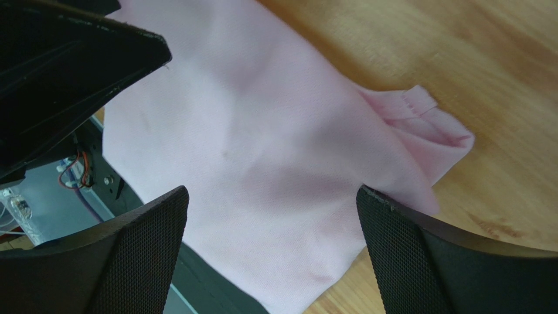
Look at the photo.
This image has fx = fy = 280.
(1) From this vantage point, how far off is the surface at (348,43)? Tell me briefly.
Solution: About 5.9 inches from the camera.
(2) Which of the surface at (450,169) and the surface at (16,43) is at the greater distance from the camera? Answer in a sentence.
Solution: The surface at (450,169) is further away.
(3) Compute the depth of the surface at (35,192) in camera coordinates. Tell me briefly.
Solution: Maybe 21.4 inches.
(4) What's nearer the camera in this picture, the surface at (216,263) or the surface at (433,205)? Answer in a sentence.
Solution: The surface at (433,205) is nearer the lens.
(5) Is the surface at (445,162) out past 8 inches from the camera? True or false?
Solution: false
